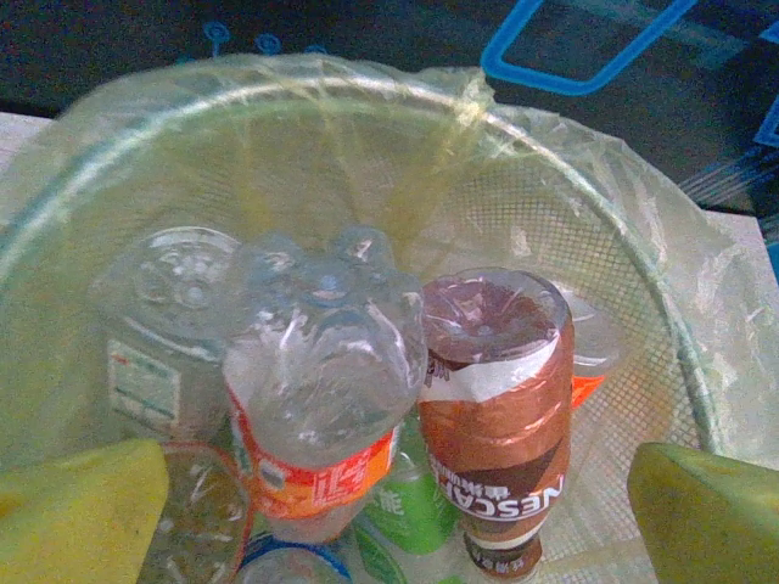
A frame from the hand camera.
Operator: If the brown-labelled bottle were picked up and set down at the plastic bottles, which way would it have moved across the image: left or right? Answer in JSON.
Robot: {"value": "left"}
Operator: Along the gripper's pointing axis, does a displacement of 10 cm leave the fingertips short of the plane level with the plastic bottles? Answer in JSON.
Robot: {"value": false}
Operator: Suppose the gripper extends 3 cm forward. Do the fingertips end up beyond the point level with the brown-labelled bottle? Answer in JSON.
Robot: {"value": false}
